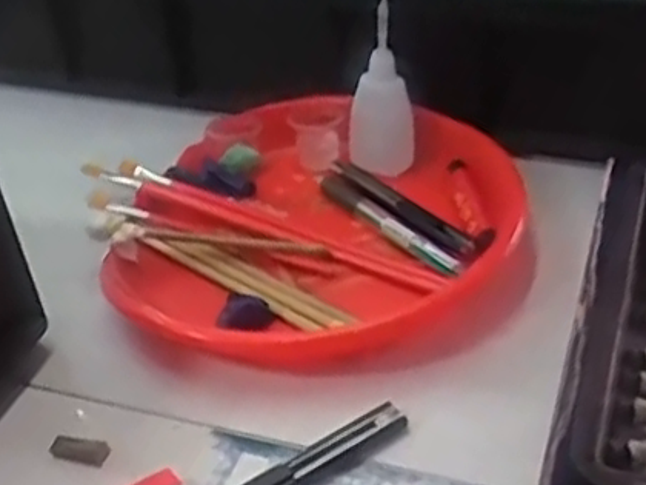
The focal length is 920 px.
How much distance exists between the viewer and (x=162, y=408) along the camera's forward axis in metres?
0.47

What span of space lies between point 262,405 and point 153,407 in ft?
0.18

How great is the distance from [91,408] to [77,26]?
0.35 meters

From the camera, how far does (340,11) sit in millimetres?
608

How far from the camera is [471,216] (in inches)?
21.49

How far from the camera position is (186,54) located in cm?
67.6

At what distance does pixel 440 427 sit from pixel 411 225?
159mm

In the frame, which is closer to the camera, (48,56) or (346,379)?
(346,379)

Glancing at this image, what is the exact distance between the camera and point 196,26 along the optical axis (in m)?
0.65

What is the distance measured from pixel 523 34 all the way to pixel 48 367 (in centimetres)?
39.1

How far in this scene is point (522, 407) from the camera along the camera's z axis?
448 mm

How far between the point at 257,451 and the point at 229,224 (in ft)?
0.59

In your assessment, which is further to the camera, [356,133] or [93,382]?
[356,133]

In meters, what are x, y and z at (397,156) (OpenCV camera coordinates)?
(0.049, -0.057, 0.605)

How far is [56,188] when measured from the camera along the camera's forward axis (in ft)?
2.15

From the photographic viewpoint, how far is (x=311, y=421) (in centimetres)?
44.9

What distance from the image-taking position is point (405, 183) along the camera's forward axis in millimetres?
611

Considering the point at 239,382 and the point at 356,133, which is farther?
the point at 356,133

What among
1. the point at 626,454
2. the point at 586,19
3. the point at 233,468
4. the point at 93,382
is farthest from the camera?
the point at 626,454

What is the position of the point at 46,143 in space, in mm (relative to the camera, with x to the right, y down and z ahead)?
(-219, -78, 729)

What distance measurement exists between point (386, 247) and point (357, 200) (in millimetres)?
45

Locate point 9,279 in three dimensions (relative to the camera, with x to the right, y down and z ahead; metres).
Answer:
(-0.162, 0.019, 0.477)

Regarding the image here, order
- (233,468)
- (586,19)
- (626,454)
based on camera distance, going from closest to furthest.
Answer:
(233,468) → (586,19) → (626,454)
